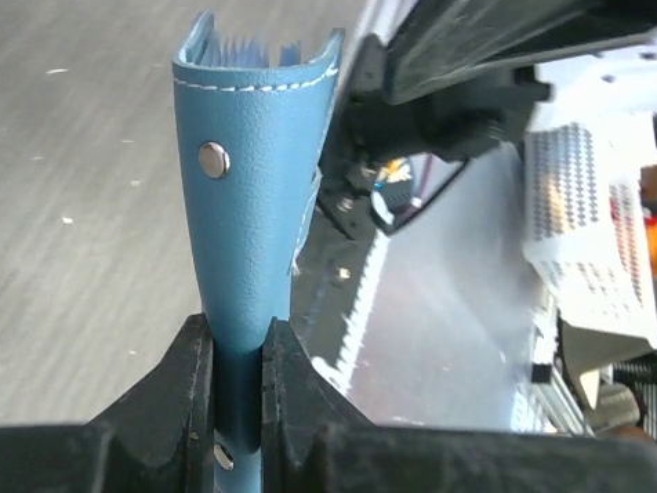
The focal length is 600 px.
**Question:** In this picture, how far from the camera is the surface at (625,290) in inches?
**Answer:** 30.5 inches

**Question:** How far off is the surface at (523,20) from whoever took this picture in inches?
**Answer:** 6.3 inches

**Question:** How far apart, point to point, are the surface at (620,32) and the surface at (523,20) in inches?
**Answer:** 1.2 inches

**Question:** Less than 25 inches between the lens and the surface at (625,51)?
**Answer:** yes

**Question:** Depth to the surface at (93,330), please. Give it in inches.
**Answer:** 11.4 inches

